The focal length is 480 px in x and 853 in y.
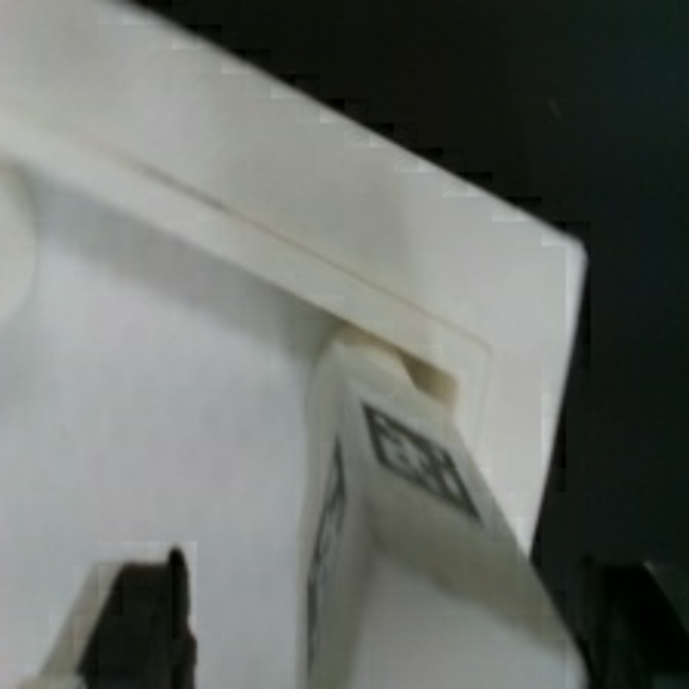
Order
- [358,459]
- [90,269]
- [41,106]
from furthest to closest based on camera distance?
[90,269], [41,106], [358,459]

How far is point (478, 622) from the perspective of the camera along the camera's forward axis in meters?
0.065

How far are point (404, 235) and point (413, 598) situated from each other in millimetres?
67

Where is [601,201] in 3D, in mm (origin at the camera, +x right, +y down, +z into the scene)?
(79, -24, 154)

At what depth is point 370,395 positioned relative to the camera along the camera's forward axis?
109 mm

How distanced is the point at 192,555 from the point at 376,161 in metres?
0.092

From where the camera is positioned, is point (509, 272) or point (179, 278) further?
point (179, 278)

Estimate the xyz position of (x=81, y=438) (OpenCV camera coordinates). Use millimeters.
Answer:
(-82, 17, 149)

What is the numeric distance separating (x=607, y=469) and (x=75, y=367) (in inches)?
6.72

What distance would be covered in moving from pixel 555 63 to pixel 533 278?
0.047m

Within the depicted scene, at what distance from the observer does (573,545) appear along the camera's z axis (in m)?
0.166

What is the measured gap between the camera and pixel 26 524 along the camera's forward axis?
15.0 centimetres

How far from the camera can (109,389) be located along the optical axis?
0.485 ft

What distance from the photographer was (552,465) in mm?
162

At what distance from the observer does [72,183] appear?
11.6 cm

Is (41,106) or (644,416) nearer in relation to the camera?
(41,106)

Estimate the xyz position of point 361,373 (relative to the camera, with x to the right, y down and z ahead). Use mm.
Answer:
(3, 5, 119)

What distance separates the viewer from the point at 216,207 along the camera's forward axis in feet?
0.389

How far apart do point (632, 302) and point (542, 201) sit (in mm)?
36

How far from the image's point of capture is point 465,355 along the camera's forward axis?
0.127m

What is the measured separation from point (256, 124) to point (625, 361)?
4.93 inches

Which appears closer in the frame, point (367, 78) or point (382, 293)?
point (382, 293)

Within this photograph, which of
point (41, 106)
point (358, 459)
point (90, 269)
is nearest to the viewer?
point (358, 459)
